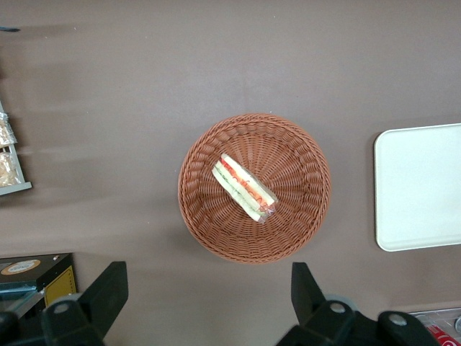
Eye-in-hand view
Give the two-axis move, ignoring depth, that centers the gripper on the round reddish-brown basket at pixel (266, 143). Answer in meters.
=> right 0.084, then up 0.051
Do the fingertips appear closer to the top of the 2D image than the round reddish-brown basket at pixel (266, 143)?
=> no
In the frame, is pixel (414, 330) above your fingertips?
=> no
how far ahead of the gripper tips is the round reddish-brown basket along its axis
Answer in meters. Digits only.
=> 0.414
